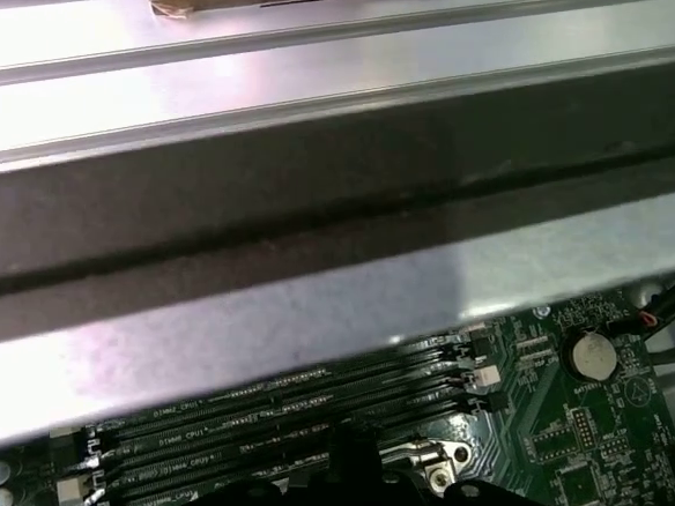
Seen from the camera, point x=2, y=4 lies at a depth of 8.2 inches.
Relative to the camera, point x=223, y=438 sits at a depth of 6.6 inches.
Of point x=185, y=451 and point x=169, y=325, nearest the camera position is point x=169, y=325.
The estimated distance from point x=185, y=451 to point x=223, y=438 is 0.6 inches.
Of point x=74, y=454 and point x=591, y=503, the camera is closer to point x=74, y=454.
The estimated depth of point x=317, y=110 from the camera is 8.6 inches.
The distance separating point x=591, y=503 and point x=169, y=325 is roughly 8.4 inches.
